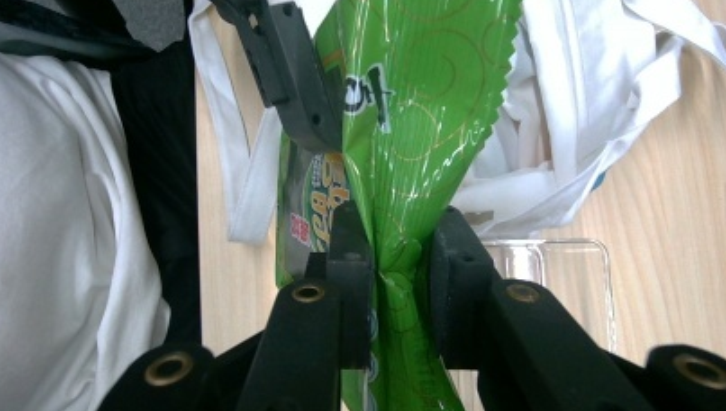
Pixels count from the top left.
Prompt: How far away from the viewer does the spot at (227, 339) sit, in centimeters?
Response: 30cm

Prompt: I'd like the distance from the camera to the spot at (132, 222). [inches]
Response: 13in

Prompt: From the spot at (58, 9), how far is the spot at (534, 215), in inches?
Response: 20in

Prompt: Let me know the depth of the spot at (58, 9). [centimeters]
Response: 42cm

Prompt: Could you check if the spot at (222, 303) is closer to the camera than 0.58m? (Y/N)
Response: Y

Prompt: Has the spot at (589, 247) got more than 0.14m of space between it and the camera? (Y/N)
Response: Y

